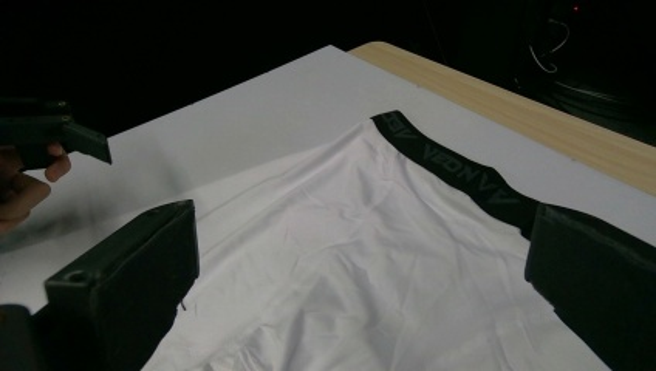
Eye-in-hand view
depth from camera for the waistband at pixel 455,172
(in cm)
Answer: 30.6 cm
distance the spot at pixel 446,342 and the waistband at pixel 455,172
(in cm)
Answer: 15.1 cm
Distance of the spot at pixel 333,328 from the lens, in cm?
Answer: 22.8 cm
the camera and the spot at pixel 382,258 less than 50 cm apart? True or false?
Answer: true
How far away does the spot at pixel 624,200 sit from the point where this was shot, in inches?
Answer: 10.8 in
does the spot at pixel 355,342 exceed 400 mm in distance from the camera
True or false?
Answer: false
